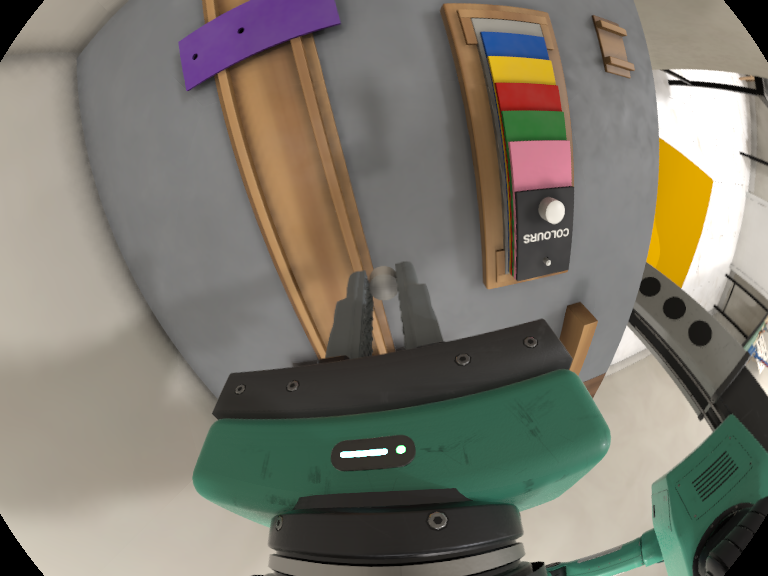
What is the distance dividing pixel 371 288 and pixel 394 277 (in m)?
0.01

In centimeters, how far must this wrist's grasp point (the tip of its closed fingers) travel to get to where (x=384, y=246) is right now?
7.1

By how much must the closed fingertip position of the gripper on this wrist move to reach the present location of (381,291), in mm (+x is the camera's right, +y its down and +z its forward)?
(-1, 7, -7)

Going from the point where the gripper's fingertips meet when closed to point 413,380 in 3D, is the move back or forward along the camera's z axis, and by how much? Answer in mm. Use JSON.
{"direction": "back", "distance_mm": 97}

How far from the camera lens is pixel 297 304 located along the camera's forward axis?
0.24 meters

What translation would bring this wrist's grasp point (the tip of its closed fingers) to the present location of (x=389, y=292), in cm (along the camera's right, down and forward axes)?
(0.3, 0.7, -0.7)

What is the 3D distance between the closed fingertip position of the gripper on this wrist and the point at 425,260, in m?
0.08

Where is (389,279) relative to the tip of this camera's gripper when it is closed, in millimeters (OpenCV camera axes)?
(3, 0, -11)

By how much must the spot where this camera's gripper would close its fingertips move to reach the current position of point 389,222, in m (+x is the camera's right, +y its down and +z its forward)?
(0.005, -0.050, 0.053)

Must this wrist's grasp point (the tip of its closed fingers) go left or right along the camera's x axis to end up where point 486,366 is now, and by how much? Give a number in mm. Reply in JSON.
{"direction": "right", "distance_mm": 27}

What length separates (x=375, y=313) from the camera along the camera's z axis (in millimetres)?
252

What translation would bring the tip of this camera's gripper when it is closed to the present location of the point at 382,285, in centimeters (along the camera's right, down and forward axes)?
(-0.1, 0.3, -0.9)

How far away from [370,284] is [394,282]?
14 mm

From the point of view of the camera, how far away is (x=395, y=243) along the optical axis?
0.747 feet

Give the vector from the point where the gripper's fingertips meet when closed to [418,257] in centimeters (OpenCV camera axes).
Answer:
(3.1, -2.2, 7.0)

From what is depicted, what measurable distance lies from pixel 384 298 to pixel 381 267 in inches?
0.74

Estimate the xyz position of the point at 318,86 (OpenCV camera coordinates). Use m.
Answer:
(-0.049, -0.149, 0.156)

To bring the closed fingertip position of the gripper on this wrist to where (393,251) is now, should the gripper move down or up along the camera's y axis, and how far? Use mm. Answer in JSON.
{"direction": "up", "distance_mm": 27}

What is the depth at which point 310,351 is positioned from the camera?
0.29 metres

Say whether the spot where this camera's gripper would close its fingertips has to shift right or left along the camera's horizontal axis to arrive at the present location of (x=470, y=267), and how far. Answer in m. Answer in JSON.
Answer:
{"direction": "right", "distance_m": 0.081}
